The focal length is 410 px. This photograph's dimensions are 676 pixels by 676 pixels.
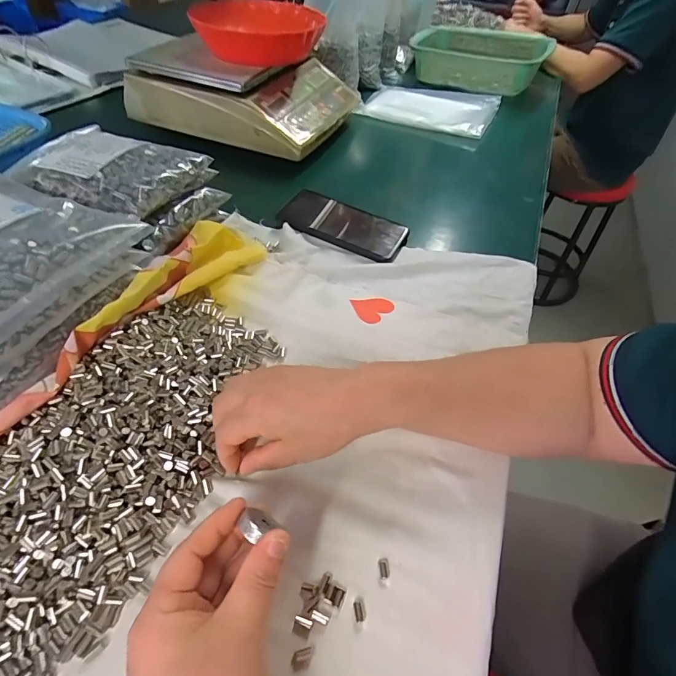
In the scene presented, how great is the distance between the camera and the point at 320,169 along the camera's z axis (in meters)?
0.957

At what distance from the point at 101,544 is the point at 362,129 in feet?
2.703

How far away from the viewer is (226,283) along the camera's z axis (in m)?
0.444

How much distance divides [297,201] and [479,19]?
3.672ft

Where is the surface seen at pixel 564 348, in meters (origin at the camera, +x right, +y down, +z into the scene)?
(0.181, 0.008, 0.325)

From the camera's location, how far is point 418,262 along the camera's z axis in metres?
0.485

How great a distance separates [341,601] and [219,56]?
75.0cm

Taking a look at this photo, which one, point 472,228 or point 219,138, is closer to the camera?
point 472,228

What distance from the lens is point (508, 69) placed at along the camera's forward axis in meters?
0.830

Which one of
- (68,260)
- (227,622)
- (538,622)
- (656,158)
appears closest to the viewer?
(227,622)

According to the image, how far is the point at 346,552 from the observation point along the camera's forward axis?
0.918 ft

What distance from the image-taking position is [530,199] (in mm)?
618

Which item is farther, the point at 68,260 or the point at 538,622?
the point at 538,622

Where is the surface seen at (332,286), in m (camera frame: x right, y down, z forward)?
(-0.006, -0.058, 0.459)

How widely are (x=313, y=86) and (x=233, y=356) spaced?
22.32 inches

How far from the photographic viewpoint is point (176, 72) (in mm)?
605

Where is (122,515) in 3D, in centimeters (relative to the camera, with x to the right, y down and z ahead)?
(-14.8, 12.2, 27.9)

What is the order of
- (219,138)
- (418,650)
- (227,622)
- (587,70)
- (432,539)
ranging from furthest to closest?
(587,70) → (219,138) → (432,539) → (418,650) → (227,622)

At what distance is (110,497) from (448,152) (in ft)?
2.544

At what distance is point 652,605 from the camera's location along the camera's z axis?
0.791 feet

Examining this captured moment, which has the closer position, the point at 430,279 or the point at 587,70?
the point at 430,279

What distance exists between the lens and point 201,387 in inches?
13.67
